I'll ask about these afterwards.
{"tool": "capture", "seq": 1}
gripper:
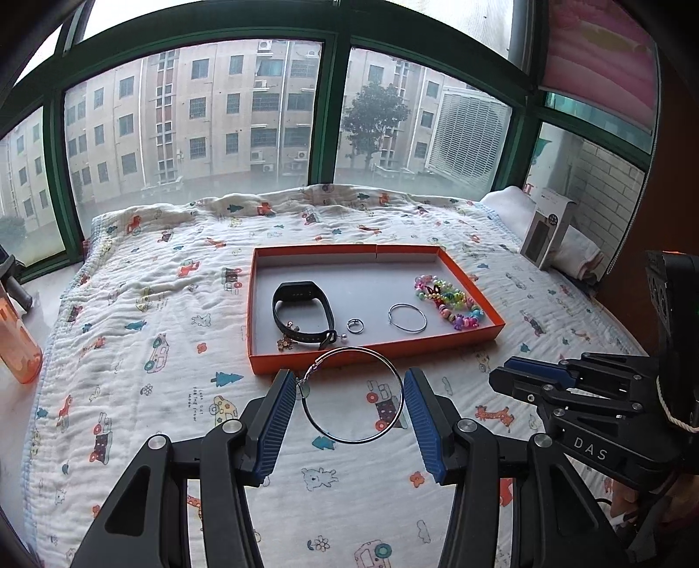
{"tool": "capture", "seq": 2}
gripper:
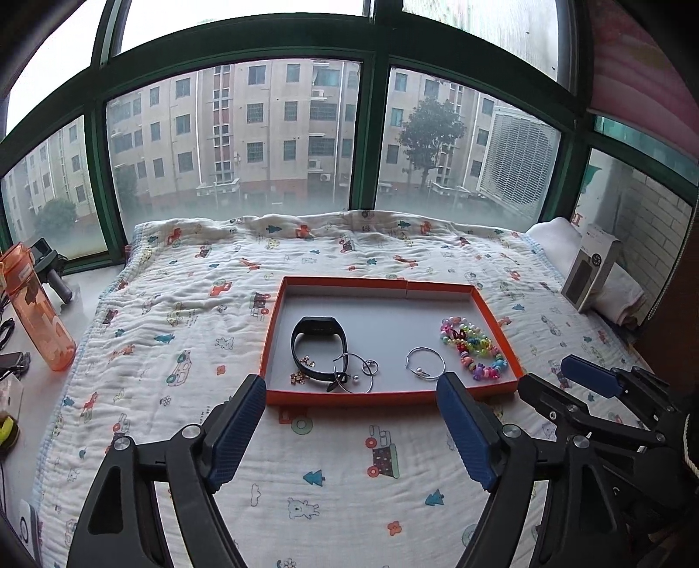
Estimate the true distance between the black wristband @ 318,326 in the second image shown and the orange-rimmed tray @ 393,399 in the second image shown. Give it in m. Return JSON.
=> {"result_m": 0.129}
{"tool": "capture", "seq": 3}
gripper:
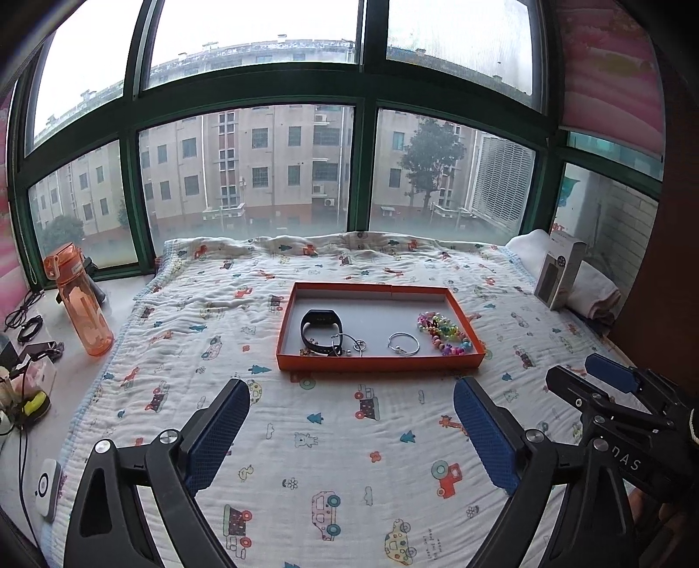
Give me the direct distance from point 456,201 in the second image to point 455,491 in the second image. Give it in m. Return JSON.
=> {"result_m": 0.625}
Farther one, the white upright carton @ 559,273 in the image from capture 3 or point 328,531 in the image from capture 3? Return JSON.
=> {"result": "white upright carton @ 559,273 in the image from capture 3"}
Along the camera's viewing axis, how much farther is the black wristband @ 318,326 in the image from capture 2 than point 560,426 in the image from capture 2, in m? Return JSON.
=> {"result_m": 0.228}
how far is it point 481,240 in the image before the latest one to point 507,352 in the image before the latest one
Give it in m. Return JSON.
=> {"result_m": 0.384}
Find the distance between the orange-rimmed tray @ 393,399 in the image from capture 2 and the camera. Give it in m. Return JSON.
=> {"result_m": 0.250}
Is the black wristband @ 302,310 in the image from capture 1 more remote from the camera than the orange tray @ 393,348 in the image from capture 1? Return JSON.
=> {"result": true}
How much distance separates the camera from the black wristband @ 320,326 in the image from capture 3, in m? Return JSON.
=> {"result_m": 0.438}
